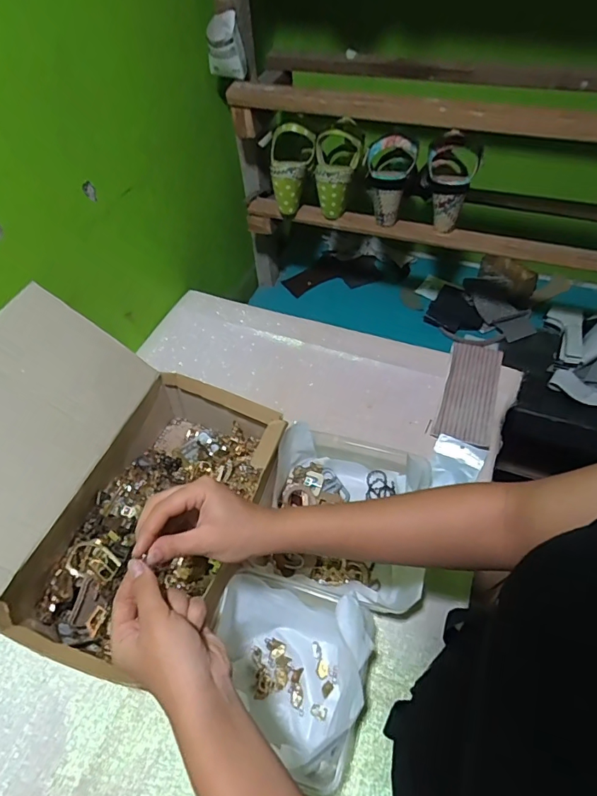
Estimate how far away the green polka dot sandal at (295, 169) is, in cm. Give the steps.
Edge pixels: (295, 122), (285, 217)
Real size ≈ 17.0 cm
Size in the image = √((295 − 285)² + (217 − 122)²) = 96 px
Focal length ≈ 460 px
Depth = focal length × real size ÷ size in the image = 460 × 17.0 ÷ 96 = 81.5 cm
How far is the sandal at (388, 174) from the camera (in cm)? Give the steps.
Edge pixels: (406, 136), (376, 222)
Real size ≈ 15.3 cm
Size in the image = √((406 − 376)² + (222 − 136)²) = 91 px
Depth = focal length × real size ÷ size in the image = 460 × 15.3 ÷ 91 = 77.3 cm
